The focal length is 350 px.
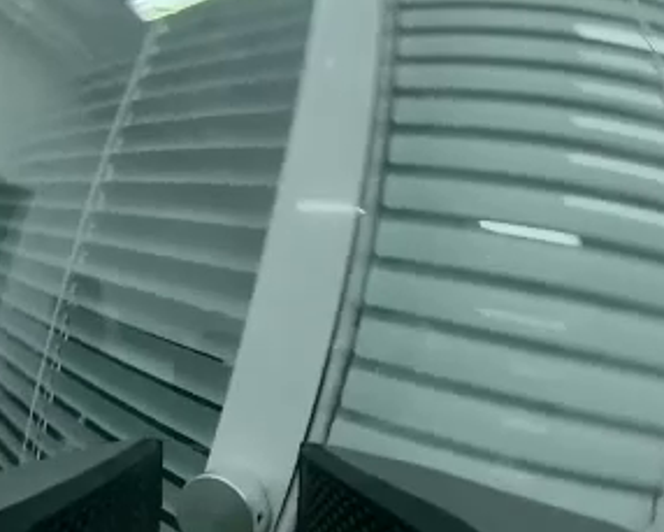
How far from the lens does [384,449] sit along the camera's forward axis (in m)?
0.129

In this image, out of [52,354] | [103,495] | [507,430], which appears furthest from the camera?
[52,354]

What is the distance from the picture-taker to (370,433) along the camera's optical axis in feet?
0.431

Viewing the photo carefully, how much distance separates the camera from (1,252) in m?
0.220

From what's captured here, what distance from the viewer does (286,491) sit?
0.112 m

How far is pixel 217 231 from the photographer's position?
17.2cm

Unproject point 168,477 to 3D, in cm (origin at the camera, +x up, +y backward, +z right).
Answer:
(-10.8, -14.5, -7.7)

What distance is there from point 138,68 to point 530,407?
12.37 inches

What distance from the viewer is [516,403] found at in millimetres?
124

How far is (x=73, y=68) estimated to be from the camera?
0.254m

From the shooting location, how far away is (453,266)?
0.466 ft

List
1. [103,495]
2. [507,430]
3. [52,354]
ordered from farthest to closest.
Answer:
[52,354], [507,430], [103,495]

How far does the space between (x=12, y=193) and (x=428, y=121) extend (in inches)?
13.46

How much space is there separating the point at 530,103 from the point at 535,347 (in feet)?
0.343

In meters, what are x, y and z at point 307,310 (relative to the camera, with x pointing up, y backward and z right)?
(-0.016, -0.127, -0.008)

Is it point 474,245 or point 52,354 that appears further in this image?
point 52,354

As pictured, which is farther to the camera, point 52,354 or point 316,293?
point 52,354

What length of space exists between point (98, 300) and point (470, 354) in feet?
0.651

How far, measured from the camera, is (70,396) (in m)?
0.168

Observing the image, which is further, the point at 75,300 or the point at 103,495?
the point at 75,300

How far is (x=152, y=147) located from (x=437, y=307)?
187mm

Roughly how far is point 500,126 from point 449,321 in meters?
0.088

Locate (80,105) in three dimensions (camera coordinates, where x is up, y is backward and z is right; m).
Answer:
(0.143, -0.233, -0.204)
